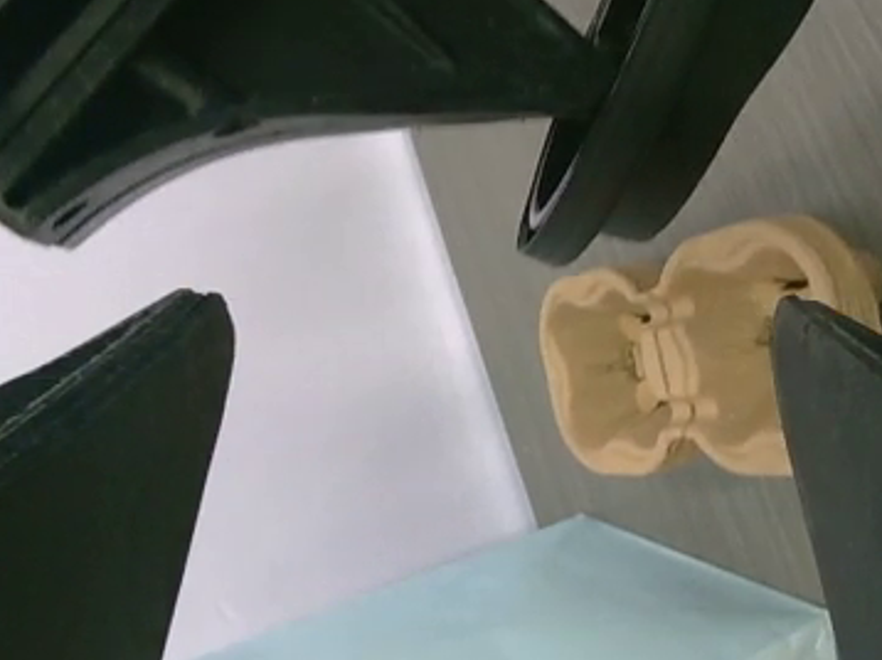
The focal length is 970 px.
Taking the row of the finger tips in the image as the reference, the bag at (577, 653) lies below it.
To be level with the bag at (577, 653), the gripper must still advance 2 inches.
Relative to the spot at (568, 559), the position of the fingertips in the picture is higher.
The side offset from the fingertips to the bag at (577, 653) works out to 1 inch right.
